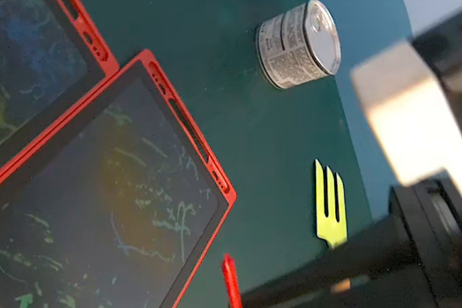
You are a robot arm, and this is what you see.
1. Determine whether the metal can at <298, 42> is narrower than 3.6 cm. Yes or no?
no
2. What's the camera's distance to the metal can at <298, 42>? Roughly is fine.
44 cm
